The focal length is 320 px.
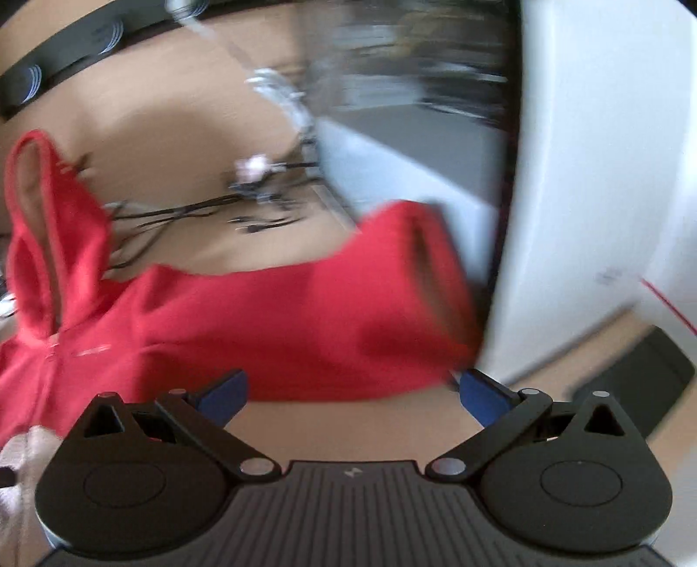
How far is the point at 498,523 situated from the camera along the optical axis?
0.039 metres

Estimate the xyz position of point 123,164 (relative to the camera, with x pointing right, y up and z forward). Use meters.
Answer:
(-0.324, 0.183, 0.359)

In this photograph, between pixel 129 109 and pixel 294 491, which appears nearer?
pixel 294 491

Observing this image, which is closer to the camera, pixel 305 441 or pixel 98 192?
pixel 305 441

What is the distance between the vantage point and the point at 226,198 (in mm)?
440

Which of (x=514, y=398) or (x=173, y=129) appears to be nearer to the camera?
(x=514, y=398)

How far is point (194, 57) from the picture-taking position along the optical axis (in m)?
0.321

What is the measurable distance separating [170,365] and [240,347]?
5.7 cm

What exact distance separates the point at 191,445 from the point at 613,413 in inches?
4.31

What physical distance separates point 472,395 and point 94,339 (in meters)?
0.319

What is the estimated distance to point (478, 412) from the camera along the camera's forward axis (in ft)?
0.342

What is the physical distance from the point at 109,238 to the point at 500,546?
0.426 meters

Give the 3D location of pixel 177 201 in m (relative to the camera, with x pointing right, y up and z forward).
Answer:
(-0.257, 0.135, 0.427)

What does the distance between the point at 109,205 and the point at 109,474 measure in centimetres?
48.1

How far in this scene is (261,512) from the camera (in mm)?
43

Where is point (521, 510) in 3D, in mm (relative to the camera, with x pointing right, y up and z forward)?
(29, -37, 40)

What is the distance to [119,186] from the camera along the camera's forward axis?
0.372 m

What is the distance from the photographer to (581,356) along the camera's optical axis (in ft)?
0.608

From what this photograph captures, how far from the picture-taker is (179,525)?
0.036 m

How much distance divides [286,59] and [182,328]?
1.304 ft

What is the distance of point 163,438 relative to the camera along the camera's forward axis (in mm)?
74

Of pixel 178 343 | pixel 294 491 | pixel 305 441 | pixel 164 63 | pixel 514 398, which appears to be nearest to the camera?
pixel 294 491

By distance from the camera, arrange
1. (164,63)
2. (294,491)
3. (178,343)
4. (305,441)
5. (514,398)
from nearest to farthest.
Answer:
(294,491) → (514,398) → (305,441) → (178,343) → (164,63)
